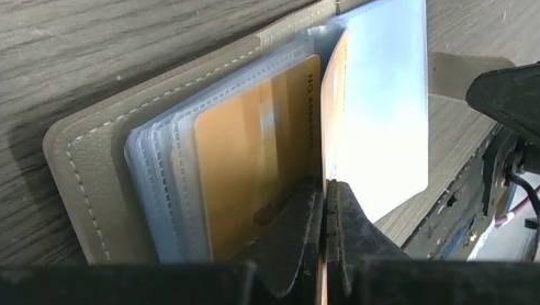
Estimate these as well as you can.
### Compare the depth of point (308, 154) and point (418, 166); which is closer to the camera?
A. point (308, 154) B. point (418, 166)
A

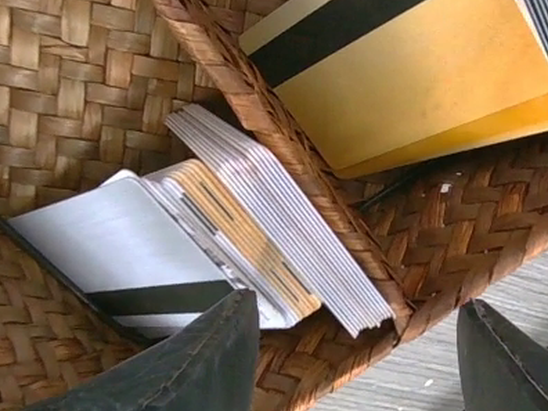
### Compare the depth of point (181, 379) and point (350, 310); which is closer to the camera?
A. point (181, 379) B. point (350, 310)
A

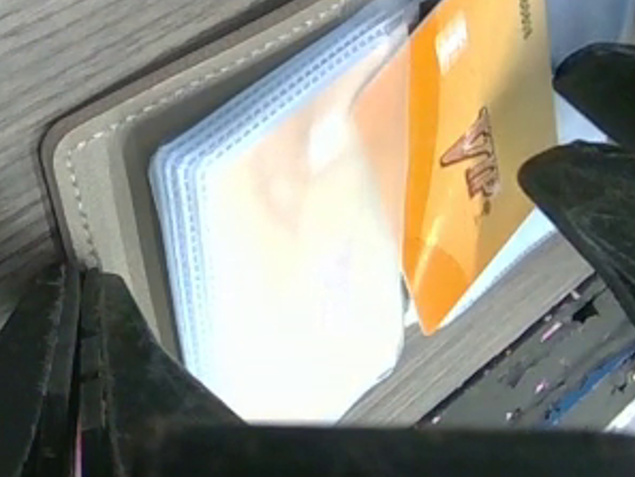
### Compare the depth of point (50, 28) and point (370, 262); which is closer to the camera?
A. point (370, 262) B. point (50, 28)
B

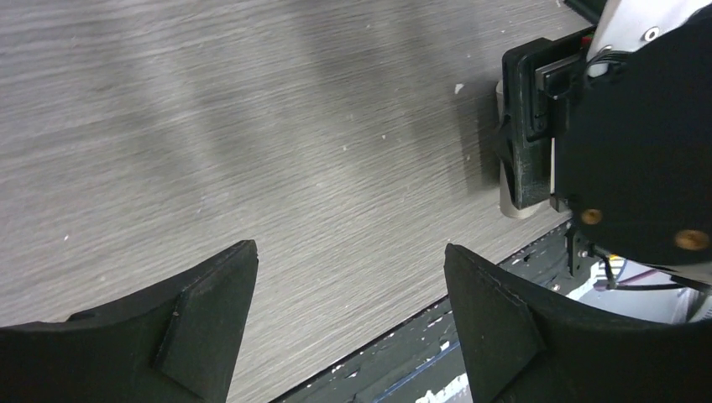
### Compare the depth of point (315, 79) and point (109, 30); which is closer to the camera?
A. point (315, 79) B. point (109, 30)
B

